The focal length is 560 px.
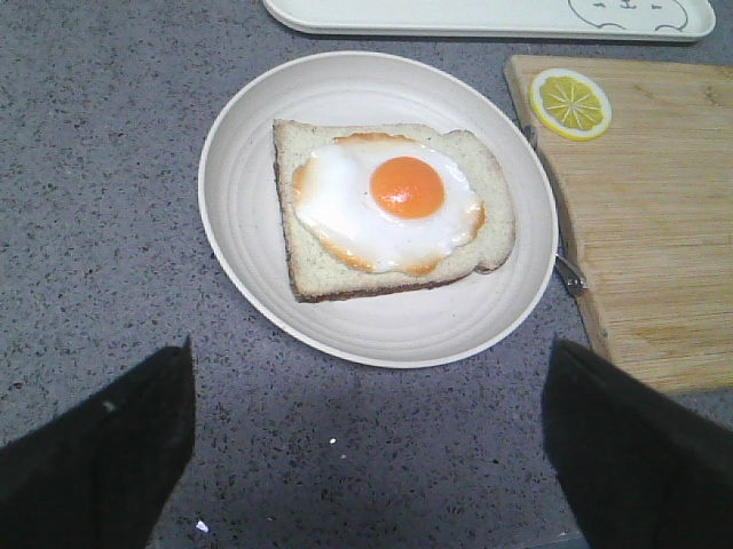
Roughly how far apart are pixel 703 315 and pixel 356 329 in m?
0.207

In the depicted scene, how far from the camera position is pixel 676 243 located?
1.155ft

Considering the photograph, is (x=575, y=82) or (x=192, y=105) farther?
(x=575, y=82)

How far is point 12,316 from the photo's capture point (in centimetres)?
26.0

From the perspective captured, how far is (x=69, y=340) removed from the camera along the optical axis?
0.261 metres

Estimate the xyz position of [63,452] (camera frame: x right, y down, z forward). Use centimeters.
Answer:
(-3.7, 2.5, 7.0)

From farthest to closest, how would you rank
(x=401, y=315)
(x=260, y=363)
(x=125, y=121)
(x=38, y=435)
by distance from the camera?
(x=125, y=121), (x=401, y=315), (x=260, y=363), (x=38, y=435)

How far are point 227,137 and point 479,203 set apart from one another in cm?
14.5

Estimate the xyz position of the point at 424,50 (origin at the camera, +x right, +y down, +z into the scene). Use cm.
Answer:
(4.1, -14.2, 40.2)

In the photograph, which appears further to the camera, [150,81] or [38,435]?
[150,81]

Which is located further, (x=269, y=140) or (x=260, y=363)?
(x=269, y=140)

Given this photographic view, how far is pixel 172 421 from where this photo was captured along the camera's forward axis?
0.304 feet

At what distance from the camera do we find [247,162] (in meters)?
0.319

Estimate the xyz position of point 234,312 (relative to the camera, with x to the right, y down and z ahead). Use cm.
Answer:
(-6.7, 3.2, 28.4)

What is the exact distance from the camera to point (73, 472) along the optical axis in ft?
0.231

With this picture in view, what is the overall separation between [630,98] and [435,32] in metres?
0.147

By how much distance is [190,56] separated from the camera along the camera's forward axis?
35.2cm

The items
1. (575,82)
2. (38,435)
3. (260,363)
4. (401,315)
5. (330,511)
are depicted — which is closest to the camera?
(38,435)

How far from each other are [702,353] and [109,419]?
0.331 meters

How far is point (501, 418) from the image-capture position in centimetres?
28.8

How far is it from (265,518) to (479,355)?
13.3 cm

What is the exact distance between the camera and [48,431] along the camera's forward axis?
0.074 m

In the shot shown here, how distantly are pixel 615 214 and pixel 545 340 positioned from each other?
9.8 centimetres
